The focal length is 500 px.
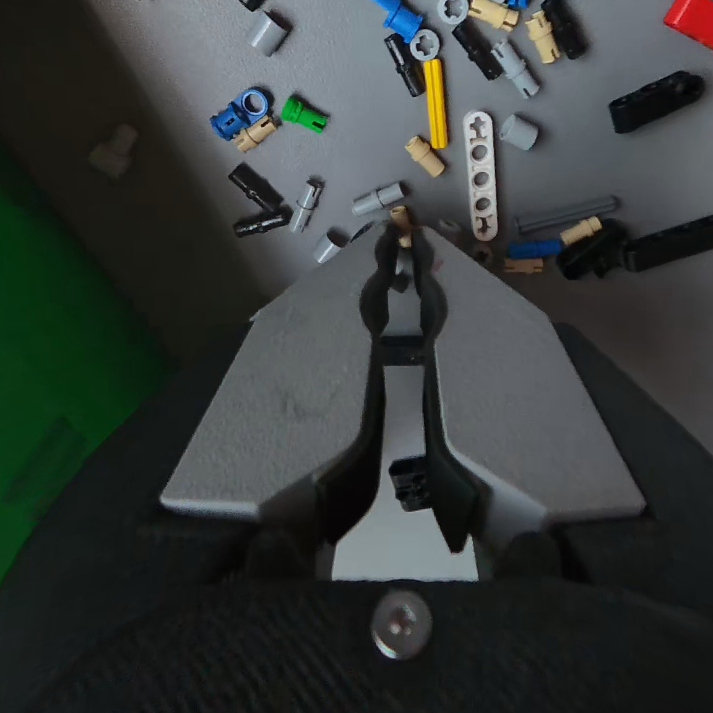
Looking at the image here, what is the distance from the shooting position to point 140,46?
4.84 inches

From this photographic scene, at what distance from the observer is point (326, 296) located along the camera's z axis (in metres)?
0.103

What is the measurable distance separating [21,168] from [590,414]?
0.522 feet

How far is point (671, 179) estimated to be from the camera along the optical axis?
136 millimetres

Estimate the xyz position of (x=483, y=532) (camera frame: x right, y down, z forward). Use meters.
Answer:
(0.019, 0.025, 0.075)

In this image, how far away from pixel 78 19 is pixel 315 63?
0.059 metres

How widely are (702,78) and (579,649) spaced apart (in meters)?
0.143

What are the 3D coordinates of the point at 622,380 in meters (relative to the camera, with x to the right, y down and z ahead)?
(0.045, 0.004, 0.080)

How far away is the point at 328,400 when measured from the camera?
3.24 inches

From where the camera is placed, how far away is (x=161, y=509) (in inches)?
2.81

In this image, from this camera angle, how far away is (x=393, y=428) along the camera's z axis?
207 millimetres

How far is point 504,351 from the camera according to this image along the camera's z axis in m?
0.088

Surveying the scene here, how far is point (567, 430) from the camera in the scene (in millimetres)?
74

